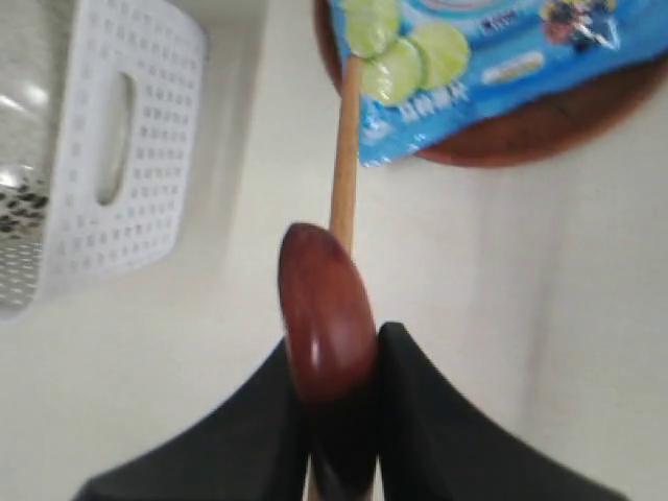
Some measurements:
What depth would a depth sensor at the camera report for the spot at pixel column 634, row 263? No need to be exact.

0.20 m

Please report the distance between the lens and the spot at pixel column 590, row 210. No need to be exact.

0.21 m

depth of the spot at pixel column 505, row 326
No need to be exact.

0.22 m

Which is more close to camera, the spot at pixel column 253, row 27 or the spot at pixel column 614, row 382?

the spot at pixel column 614, row 382

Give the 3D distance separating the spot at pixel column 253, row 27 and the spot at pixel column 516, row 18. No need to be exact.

0.12 m

